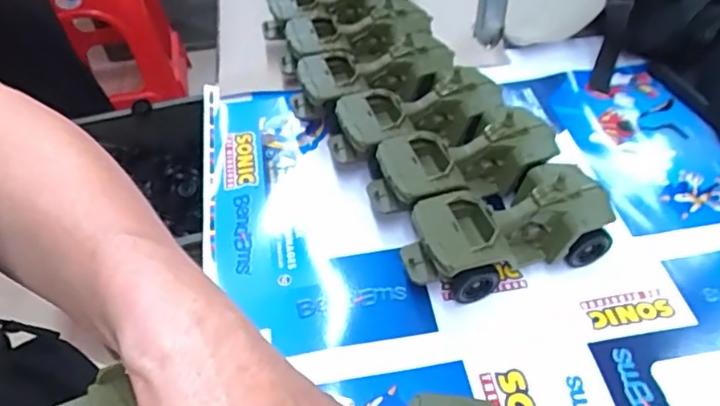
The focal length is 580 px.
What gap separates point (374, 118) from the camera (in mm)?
601

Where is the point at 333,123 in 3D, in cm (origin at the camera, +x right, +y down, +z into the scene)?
(-2.8, -8.6, 63.9)

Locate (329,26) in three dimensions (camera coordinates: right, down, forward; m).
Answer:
(-0.038, -0.217, 0.721)

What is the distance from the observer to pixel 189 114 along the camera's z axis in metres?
1.37

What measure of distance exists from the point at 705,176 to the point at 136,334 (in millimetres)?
621

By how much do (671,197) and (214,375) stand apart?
0.57m

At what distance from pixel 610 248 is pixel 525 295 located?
9.3cm

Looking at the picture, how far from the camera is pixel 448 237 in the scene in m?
0.49

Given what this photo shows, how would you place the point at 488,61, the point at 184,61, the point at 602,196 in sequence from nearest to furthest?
the point at 602,196
the point at 488,61
the point at 184,61

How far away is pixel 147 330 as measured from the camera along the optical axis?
176 mm

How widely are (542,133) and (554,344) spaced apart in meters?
0.20

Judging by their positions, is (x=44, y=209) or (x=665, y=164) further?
(x=665, y=164)

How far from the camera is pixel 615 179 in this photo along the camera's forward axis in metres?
0.61

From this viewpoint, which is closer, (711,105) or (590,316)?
(590,316)

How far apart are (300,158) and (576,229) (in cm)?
32.1

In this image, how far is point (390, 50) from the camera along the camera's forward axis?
656 mm

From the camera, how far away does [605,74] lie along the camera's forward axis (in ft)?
2.44

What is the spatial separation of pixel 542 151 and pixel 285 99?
32.9 centimetres

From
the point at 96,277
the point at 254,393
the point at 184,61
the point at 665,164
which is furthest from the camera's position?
the point at 184,61

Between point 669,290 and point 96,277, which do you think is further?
point 669,290

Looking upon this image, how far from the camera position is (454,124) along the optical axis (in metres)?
0.62

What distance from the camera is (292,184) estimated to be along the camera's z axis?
2.264ft

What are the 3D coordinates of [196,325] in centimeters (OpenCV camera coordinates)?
(-5.0, 3.7, 17.7)
